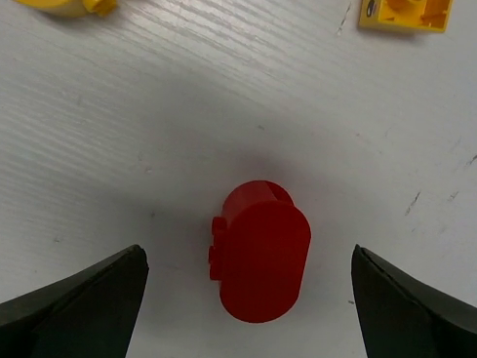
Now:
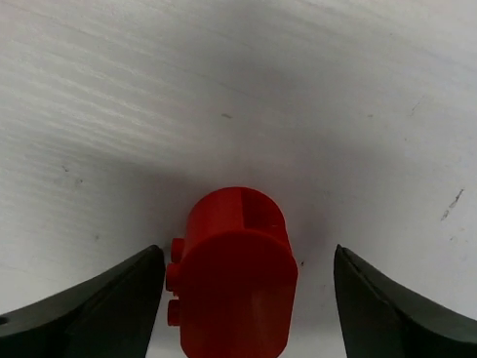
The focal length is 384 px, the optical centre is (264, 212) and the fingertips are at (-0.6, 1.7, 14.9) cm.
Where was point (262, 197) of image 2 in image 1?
[280, 189]
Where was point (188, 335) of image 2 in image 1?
[227, 287]
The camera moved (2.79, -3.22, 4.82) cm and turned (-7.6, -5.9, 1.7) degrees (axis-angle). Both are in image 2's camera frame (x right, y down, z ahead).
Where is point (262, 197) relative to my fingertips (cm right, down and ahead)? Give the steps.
Match in image 1: (280, 189)
Lens distortion: small
With the camera's turn undone = (280, 189) rotated by (7.6, 5.9, -1.7) degrees = (319, 136)
Disparity in y = 136 - 197 = -61 px
Pixels from centre = 136 - 212 = -76 px
Depth = (focal length · move down - pixels from centre · move ahead) / disparity = (384 · (-3.22) - (-76) · 4.82) / (-61) = (-1236.48 - (-366.32)) / (-61) = -870.16 / (-61) = 14.3 cm
Right of the camera = (x - centre x) · depth / focal length = (262 - 264) · 14.3 / 384 = -0.1 cm
Down from the camera = (y - centre y) · depth / focal length = (197 - 212) · 14.3 / 384 = -0.6 cm
Offset = (right, down, depth) - fingertips = (-0.1, -0.6, 14.3) - (-0.6, 1.7, 14.9) = (0.5, -2.3, -0.6) cm
Between the fingers? no
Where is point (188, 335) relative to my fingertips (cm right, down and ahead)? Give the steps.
Match in image 1: (227, 287)
Lens distortion: small
With the camera's turn undone = (227, 287) rotated by (7.6, 5.9, -1.7) degrees = (268, 235)
Disparity in y = 235 - 335 = -100 px
Pixels from centre = 235 - 212 = 23 px
Depth = (focal length · move down - pixels from centre · move ahead) / disparity = (384 · (-3.22) - 23 · 4.82) / (-100) = (-1236.48 - 110.86) / (-100) = -1347.34 / (-100) = 13.5 cm
Right of the camera = (x - centre x) · depth / focal length = (188 - 264) · 13.5 / 384 = -2.7 cm
Down from the camera = (y - centre y) · depth / focal length = (335 - 212) · 13.5 / 384 = 4.3 cm
Offset = (right, down, depth) - fingertips = (-2.7, 4.3, 13.5) - (-0.6, 1.7, 14.9) = (-2.1, 2.6, -1.4) cm
Between the fingers? maybe
